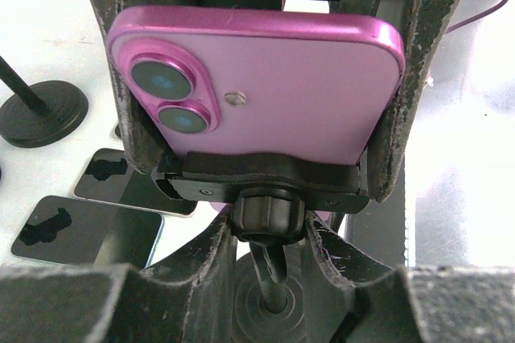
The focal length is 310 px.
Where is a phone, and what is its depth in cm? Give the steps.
Position in the image: (252, 80)
Opposite edges: (123, 79), (395, 92)
Size in the image = √((395 - 123)² + (92 - 79)²) = 272 px
True size ≈ 6.8 cm
Distance = focal length · true size / size in the image = 310 · 6.8 / 272 = 7.8 cm
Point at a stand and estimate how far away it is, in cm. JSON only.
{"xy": [42, 113], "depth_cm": 40.8}
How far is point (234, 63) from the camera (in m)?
0.072
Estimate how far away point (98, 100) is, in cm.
43.9
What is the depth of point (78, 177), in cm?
37.0
